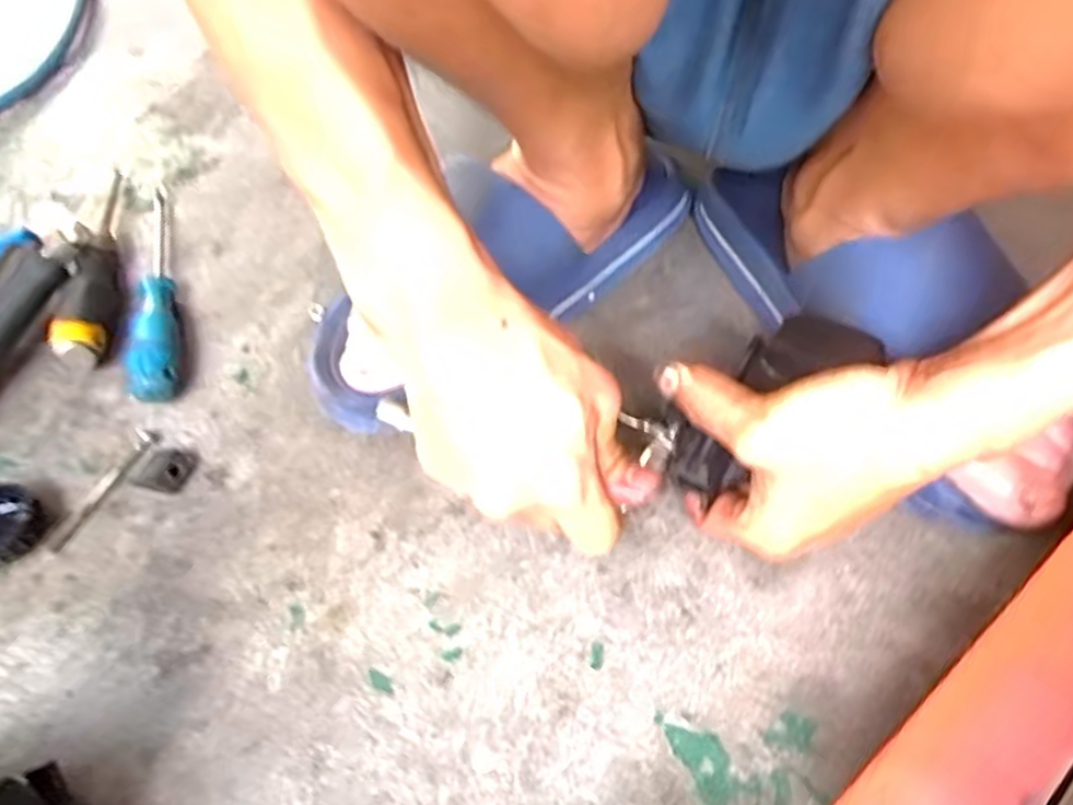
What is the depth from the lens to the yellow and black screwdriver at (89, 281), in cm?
50.5
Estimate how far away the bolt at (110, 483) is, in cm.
40.7
